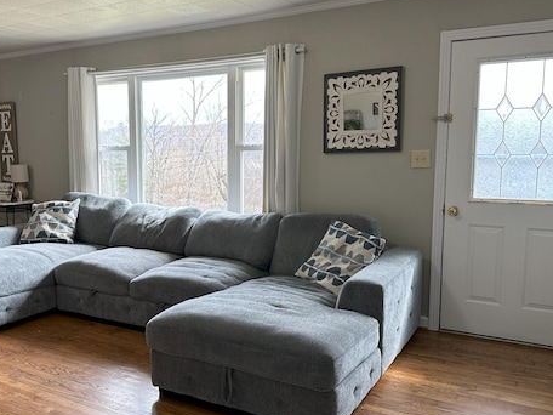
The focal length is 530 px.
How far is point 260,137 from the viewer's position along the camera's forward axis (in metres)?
4.43

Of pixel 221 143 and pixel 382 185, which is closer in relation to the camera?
pixel 382 185

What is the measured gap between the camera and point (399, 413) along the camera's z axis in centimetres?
260

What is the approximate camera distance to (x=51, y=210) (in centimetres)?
474

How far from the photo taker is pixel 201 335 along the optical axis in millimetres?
2493

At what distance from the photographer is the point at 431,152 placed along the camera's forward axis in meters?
3.70

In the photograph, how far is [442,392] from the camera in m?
2.83

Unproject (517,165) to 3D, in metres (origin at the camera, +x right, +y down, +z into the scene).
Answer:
(1.51, -0.26, 3.46)

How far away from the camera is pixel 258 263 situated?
3.89 m

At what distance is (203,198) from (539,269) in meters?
2.69

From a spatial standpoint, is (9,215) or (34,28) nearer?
(34,28)

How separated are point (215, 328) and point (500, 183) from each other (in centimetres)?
214

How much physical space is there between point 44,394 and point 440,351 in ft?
7.80

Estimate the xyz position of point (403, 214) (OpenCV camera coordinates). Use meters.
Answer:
(0.89, 0.05, 3.83)

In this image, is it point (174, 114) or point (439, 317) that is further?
point (174, 114)

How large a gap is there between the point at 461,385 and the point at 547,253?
109 centimetres

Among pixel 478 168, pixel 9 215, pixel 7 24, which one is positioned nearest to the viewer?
pixel 478 168

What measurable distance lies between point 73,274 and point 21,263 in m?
0.39

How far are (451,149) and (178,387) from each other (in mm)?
2332

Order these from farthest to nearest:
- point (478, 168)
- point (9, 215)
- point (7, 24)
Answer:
1. point (9, 215)
2. point (7, 24)
3. point (478, 168)

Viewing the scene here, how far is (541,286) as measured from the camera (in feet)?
11.3

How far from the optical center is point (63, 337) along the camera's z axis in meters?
3.53

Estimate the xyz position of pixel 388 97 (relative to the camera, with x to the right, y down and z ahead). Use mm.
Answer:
(782, -770, 3792)
